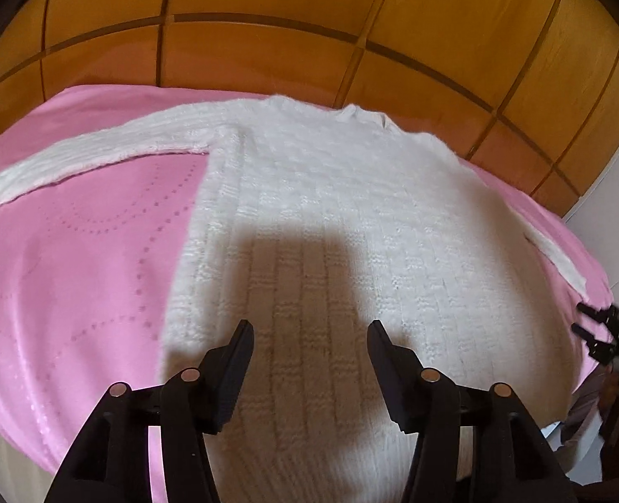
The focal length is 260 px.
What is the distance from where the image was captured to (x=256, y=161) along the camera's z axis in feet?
0.72

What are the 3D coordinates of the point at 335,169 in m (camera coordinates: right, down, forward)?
(0.026, -0.080, 0.244)

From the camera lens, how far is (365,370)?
12.9 cm

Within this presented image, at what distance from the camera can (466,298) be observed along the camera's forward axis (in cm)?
17.8

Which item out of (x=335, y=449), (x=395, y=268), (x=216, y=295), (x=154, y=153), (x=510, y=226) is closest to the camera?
(x=335, y=449)

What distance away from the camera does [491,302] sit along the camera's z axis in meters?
0.18

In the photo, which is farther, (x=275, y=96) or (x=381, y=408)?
(x=275, y=96)

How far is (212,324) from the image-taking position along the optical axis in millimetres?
122

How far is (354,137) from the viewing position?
309 mm

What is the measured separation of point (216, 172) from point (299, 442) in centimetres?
19.6

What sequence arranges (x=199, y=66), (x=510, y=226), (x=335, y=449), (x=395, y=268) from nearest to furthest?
(x=335, y=449) → (x=395, y=268) → (x=510, y=226) → (x=199, y=66)

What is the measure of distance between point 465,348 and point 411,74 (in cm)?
50.7

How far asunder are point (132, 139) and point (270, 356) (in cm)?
26.0

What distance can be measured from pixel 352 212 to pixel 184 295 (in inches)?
5.59

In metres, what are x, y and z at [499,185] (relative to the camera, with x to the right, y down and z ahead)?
(0.495, -0.180, 0.521)

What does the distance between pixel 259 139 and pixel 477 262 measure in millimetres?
249

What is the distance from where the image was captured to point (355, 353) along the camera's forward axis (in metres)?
0.13

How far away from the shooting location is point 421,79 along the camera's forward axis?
1.331 ft

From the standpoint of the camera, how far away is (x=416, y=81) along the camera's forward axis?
41.1 cm

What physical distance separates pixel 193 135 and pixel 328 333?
0.23 m

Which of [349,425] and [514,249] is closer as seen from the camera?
[349,425]

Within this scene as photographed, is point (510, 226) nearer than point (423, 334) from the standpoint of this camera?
No

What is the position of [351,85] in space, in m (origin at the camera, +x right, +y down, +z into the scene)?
(0.082, -0.329, 0.428)
